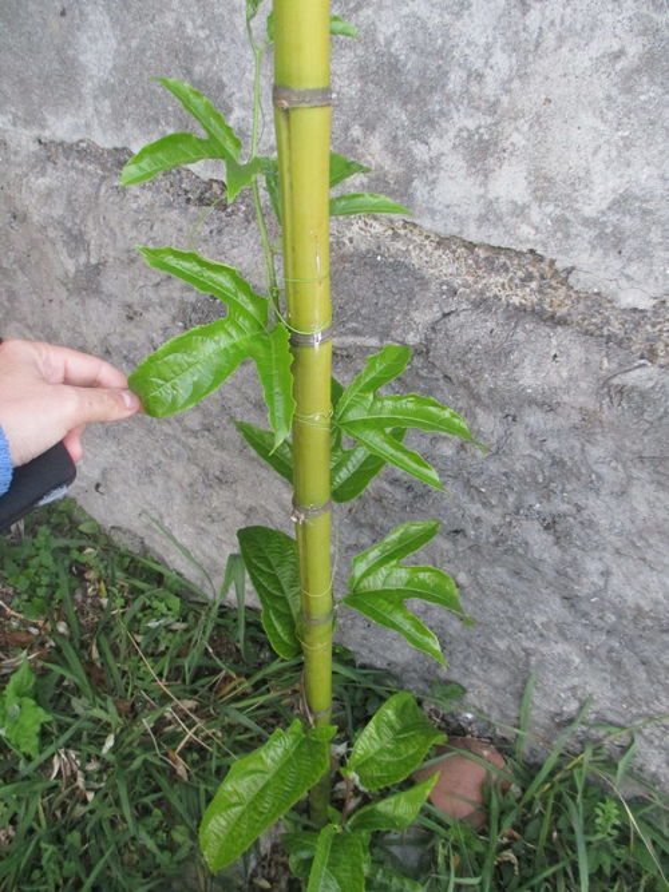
Between the green leaf at (262,791) and the spot at pixel (514,575), the more distant from the lens is the spot at pixel (514,575).
Between the spot at pixel (387,119) and the spot at pixel (201,444), the more distant from the lens is the spot at pixel (201,444).
The depth of the spot at pixel (452,257) is 111.8 cm.
The 3D distance between the spot at pixel (201,444) and the green leaf at (262,791) comes to 50.8 cm.
Measured in 3D, the distance from the spot at pixel (452,257) to the spot at pixel (514,575) is 36.5 cm.
